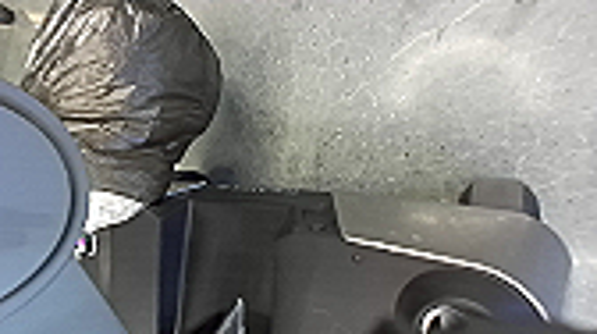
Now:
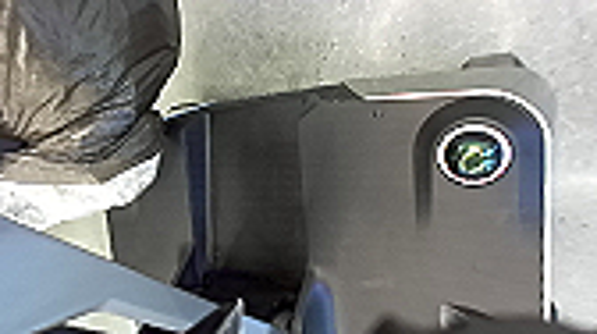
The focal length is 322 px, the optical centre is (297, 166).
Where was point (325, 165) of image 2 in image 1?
[295, 301]
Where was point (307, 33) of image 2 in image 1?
[310, 118]
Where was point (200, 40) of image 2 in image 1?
hidden
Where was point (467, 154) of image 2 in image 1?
out of view
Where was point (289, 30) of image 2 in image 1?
[292, 111]
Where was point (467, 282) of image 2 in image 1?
out of view
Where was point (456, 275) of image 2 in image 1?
out of view
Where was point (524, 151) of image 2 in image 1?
out of view
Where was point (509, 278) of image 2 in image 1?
out of view
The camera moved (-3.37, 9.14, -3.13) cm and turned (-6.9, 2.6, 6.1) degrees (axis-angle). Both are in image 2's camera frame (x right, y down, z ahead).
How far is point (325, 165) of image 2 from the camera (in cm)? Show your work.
Match in image 1: (295, 301)
Lens distortion: small
Corrected for the turn = (295, 301) rotated by (6.9, -2.6, -6.1) degrees = (293, 258)
Parallax in y = 258 - 165 = 93 px
Pixels from centre = 258 - 166 = 92 px
Depth = (focal length × move down - pixels from centre × move ahead) / parallax = (322 × 9.14 - 92 × (-3.13)) / 93 = (2943.08 - (-287.96)) / 93 = 3231.04 / 93 = 34.7 cm
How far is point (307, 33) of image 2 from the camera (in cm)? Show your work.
Match in image 1: (310, 118)
Lens distortion: small
Corrected for the turn = (310, 118) rotated by (6.9, -2.6, -6.1) degrees = (288, 77)
Parallax in y = 77 - 33 = 44 px
Pixels from centre = 77 - 166 = -89 px
Depth = (focal length × move down - pixels from centre × move ahead) / parallax = (322 × 9.14 - (-89) × (-3.13)) / 44 = (2943.08 - 278.57) / 44 = 2664.51 / 44 = 60.6 cm
